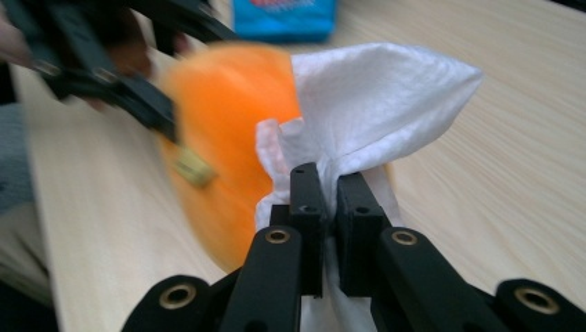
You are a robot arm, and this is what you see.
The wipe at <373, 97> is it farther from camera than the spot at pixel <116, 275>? No.
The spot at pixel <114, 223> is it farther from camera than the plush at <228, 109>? Yes.
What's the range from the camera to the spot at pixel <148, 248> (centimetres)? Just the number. 20.1
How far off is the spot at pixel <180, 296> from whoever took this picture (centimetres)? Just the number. 5.6
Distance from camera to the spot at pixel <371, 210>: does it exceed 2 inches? Yes.
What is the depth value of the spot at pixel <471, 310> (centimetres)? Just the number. 4.7
